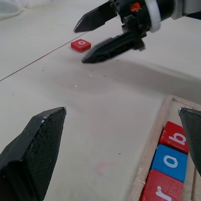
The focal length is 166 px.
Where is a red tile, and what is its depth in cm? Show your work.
Location: (81, 44)
Edges: (70, 45), (91, 45)
Size in pixels = 91 - 70 = 21 px
Actual size ≈ 4.0 cm
Distance from the camera = focal length · actual size / size in pixels = 166 · 4.0 / 21 = 31.6 cm
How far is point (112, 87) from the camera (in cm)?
25.3
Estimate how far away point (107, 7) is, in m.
0.25
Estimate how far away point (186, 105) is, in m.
0.24
